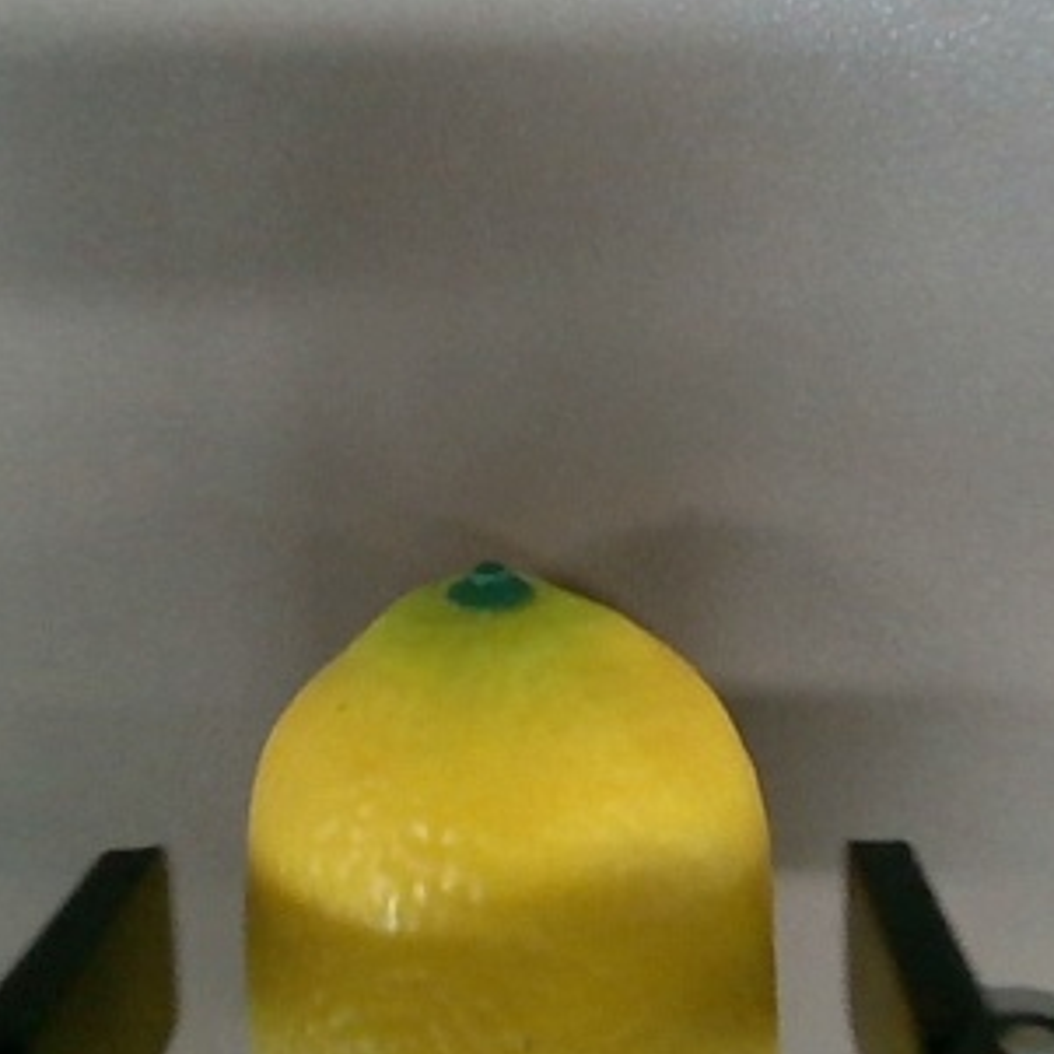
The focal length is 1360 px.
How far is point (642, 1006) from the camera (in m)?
0.119
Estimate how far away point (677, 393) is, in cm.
16.2
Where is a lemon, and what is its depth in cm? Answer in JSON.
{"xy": [505, 835], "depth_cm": 11.8}
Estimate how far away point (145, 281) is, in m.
0.160
